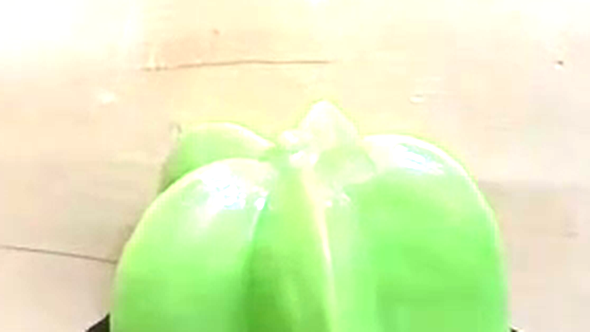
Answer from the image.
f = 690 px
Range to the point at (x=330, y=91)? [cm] 10.7
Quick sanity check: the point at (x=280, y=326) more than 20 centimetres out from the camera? no
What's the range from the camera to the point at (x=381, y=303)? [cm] 8.0
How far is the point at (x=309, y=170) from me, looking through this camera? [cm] 8.1
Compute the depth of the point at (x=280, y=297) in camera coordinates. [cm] 7.6
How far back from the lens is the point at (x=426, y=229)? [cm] 8.0
